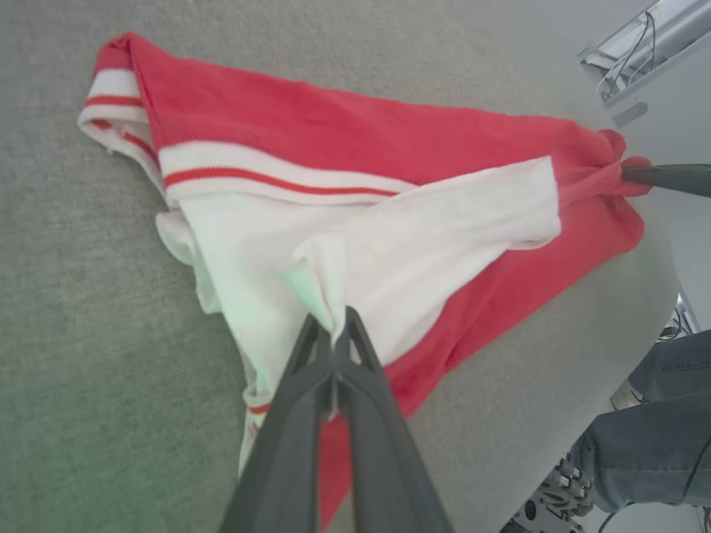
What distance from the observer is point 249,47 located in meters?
0.165

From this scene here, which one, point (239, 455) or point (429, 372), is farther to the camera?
point (429, 372)

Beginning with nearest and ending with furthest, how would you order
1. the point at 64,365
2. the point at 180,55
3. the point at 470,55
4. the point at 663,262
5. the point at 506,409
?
the point at 64,365 → the point at 180,55 → the point at 506,409 → the point at 470,55 → the point at 663,262

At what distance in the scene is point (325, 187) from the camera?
147 millimetres

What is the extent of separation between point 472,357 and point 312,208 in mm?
113

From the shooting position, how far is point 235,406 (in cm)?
12.1

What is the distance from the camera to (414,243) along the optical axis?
15.4 centimetres

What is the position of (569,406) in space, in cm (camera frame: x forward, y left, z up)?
(22.3, -12.9, -8.4)

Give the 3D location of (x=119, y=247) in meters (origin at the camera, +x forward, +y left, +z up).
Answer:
(0.114, 0.077, 0.006)

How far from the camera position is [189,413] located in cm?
11.4

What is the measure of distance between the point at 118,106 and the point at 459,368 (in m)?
0.182

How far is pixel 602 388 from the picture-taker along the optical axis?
0.813 feet

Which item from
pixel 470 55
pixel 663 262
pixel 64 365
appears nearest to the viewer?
pixel 64 365

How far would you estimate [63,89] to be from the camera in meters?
0.118

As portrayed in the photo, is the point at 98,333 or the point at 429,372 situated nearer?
the point at 98,333

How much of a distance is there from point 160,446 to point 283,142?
114 millimetres

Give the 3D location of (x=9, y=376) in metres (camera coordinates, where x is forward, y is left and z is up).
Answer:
(0.093, 0.095, -0.031)

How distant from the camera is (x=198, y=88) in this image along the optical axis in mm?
127

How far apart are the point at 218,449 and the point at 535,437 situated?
169 millimetres

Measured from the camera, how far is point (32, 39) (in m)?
0.118

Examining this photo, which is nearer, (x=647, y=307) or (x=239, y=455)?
(x=239, y=455)

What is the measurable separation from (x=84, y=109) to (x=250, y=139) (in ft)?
0.189

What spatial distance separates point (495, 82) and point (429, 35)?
0.064 m
